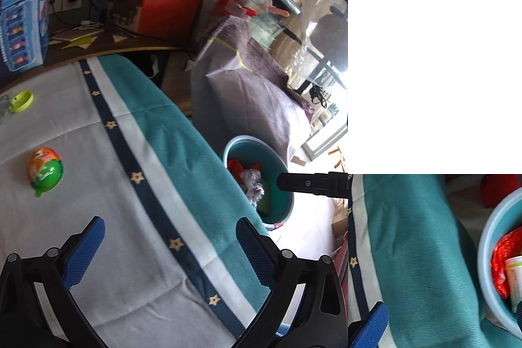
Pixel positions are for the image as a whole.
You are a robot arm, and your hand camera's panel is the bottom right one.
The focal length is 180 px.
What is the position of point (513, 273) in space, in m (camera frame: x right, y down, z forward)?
(0.121, 0.020, 0.267)

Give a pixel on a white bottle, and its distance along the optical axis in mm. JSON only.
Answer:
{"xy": [521, 277], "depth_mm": 258}

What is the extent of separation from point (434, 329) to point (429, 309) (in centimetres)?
2.3

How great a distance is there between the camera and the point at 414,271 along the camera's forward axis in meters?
0.208

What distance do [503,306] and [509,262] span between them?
0.241 ft

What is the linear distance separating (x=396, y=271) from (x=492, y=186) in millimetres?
498

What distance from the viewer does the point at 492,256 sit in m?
0.268

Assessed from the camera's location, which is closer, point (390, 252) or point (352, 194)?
point (390, 252)

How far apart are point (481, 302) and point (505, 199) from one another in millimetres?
143

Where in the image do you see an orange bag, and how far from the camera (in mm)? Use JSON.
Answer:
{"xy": [515, 238], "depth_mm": 296}

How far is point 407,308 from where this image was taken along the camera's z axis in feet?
0.665

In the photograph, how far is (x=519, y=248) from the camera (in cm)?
30.9

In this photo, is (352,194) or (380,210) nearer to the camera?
(380,210)

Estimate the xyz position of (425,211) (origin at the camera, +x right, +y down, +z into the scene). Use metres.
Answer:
(-0.012, -0.061, 0.221)

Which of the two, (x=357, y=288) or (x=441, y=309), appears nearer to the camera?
(x=441, y=309)

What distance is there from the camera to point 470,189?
0.706 meters

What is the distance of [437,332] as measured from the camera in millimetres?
184

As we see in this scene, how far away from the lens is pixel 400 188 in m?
0.240

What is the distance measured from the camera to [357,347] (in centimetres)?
7.3
